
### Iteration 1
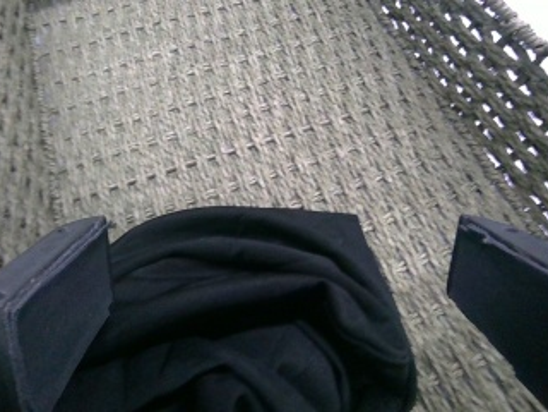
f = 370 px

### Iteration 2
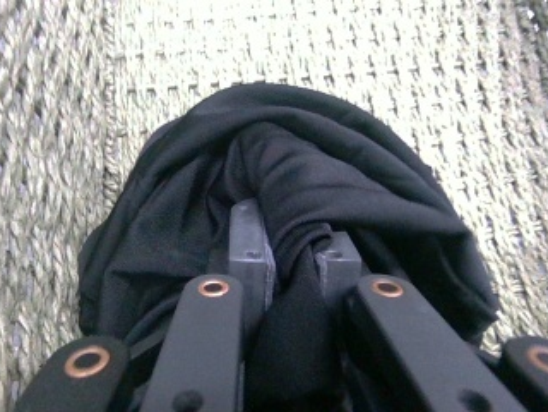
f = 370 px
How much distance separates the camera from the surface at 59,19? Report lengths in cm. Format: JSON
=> {"answer_cm": 13.2}
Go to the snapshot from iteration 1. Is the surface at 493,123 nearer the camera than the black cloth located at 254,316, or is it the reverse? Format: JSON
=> {"answer": "black cloth located at 254,316"}
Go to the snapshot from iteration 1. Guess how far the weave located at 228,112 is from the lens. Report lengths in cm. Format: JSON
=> {"answer_cm": 24.0}
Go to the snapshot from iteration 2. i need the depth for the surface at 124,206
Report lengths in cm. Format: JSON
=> {"answer_cm": 12.5}
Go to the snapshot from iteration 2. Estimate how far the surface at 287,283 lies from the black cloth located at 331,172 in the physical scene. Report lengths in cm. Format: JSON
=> {"answer_cm": 3.4}
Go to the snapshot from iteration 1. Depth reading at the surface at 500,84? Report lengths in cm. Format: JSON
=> {"answer_cm": 20.4}
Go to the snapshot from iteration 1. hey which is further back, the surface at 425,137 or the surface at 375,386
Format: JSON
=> {"answer": "surface at 425,137"}
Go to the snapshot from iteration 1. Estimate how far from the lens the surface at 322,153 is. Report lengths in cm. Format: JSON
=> {"answer_cm": 22.8}
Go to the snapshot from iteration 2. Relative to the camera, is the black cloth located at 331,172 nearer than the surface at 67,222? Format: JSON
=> {"answer": true}
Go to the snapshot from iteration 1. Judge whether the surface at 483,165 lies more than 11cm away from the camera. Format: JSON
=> {"answer": true}
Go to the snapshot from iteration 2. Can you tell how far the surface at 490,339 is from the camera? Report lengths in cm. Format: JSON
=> {"answer_cm": 17.6}
